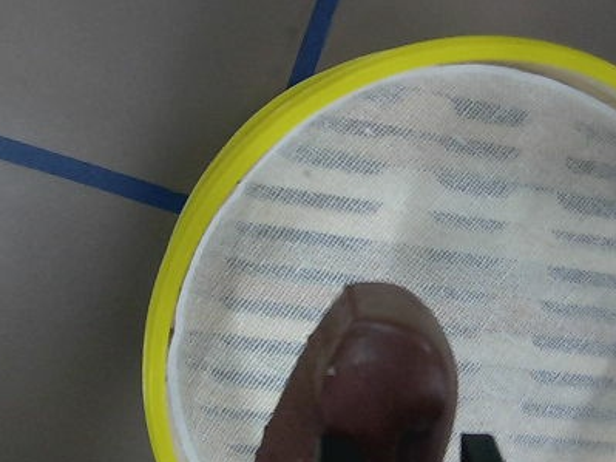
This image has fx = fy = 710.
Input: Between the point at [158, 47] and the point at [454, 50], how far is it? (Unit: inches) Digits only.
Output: 6.2
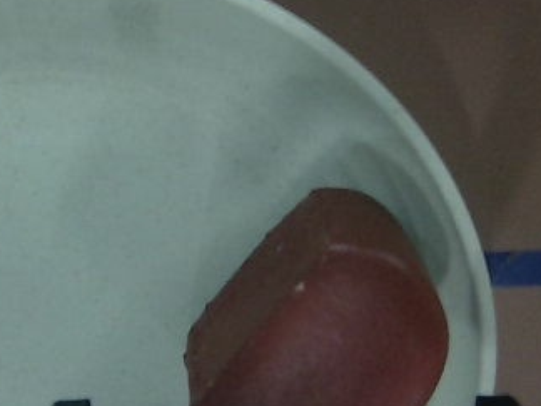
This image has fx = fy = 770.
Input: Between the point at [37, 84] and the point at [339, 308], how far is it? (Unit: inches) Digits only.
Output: 3.1
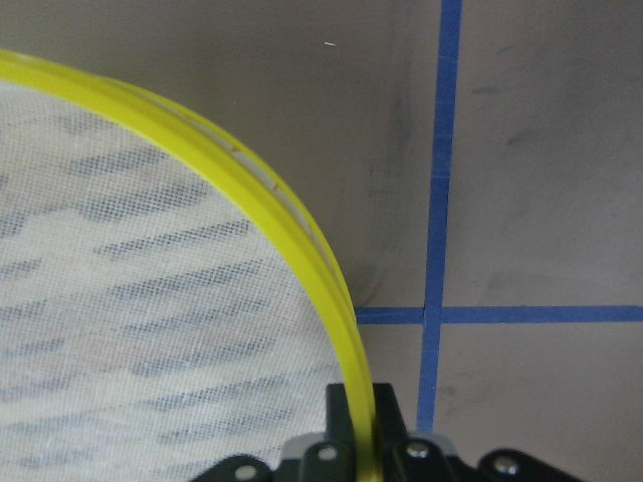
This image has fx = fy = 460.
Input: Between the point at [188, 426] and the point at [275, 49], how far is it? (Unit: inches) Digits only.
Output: 6.8
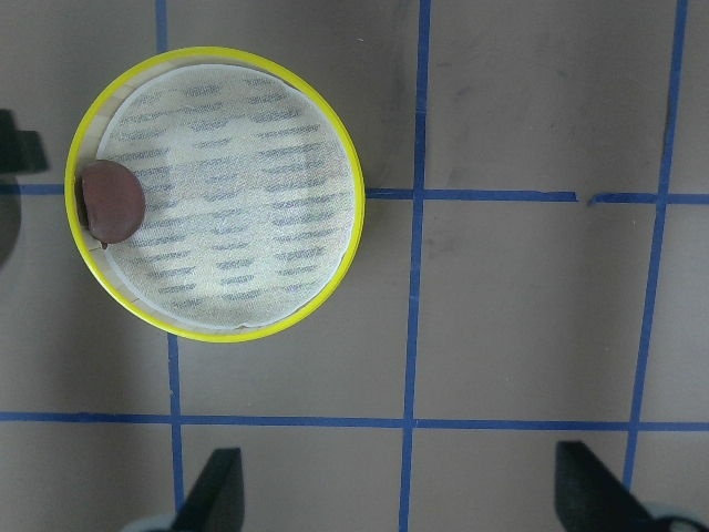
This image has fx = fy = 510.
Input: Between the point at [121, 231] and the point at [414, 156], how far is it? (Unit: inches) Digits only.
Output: 10.5
